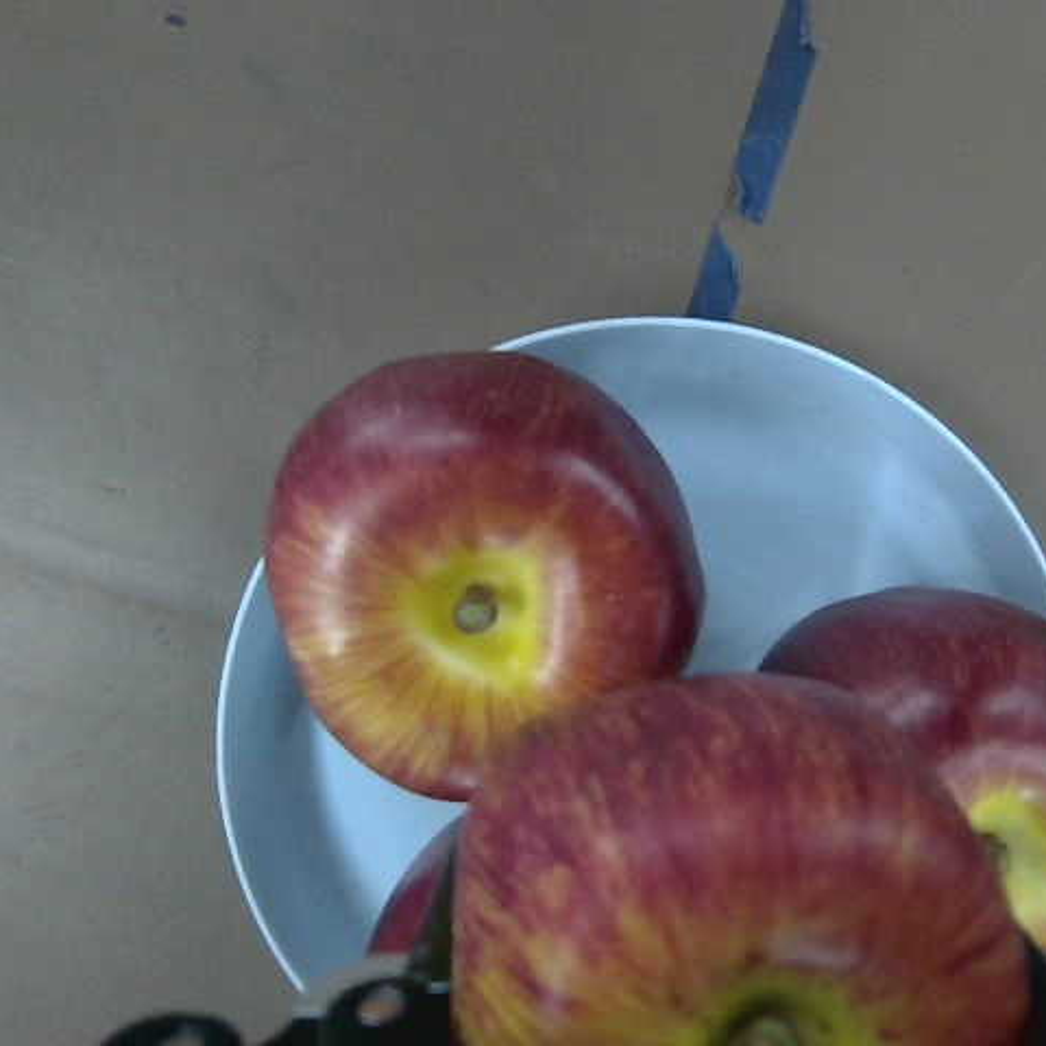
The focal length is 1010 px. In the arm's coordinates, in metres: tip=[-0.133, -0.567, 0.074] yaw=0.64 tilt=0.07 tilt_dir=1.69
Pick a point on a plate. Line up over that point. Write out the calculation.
Plate: pixel (844, 467)
Spot straight below the gripper: (672, 763)
Gap right in the picture ≈ 0.037 m
Gap up in the picture ≈ 0.068 m
Picture right, in the arm's axes = (cos(yaw), sin(yaw)) = (cos(0.64), sin(0.64)) = (0.802, 0.597)
Picture up, in the arm's axes = (-sin(yaw), cos(yaw)) = (-0.597, 0.802)
Move = gap right * picture right + gap up * picture up = 0.037 * (0.802, 0.597) + 0.068 * (-0.597, 0.802) = (-0.011, 0.077) m
Target = tip + move = (-0.133, -0.567) + (-0.011, 0.077) = (-0.144, -0.490) m
Distance to move = sqrt((-0.011)^2 + 0.077^2) = 0.078 m
Lined up before the move (within 0.02 m)? 0.078 >= 0.02, so no
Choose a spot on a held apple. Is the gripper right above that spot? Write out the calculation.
Held apple: pixel (737, 872)
Spot straight below the gripper: (672, 763)
Gap right in the picture ≈ -0.001 m
Gap up in the picture ≈ 0.024 m (measured parallel to the ground, though from here the point appears below the landing spot)
Picture right, in the arm's axes = (cos(yaw), sin(yaw)) = (cos(0.64), sin(0.64)) = (0.802, 0.597)
Picture up, in the arm's axes = (-sin(yaw), cos(yaw)) = (-0.597, 0.802)
Move = gap right * picture right + gap up * picture up = -0.001 * (0.802, 0.597) + 0.024 * (-0.597, 0.802) = (-0.015, 0.019) m
Target = tip + move = (-0.133, -0.567) + (-0.015, 0.019) = (-0.148, -0.548) m
Distance to move = sqrt((-0.015)^2 + 0.019^2) = 0.024 m
Lined up (within 0.02 m)? 0.024 >= 0.02, so no
